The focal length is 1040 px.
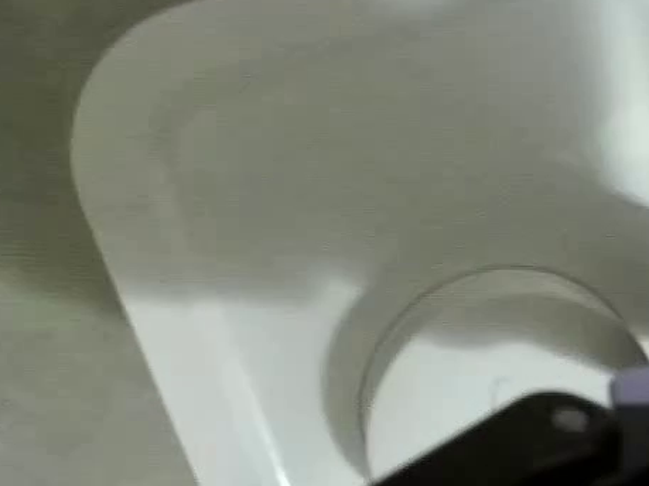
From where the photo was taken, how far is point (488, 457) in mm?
111

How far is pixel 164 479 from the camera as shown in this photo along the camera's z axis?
365 mm

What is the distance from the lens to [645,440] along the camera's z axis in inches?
4.76

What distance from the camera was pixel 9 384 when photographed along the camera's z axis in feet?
1.166

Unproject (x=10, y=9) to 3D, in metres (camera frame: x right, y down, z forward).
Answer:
(-0.088, -0.067, 0.322)

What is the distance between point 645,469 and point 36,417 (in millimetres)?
275

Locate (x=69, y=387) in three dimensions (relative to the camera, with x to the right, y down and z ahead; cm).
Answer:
(-7.9, 4.6, 35.6)

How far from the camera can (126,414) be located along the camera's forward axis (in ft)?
1.176

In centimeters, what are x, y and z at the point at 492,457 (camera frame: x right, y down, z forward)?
(1.8, 2.3, 11.1)

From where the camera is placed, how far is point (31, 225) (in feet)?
1.119

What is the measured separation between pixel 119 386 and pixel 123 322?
2.2 centimetres

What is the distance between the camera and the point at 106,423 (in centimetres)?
35.9

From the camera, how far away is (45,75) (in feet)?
1.076

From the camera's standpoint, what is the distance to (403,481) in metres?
0.109
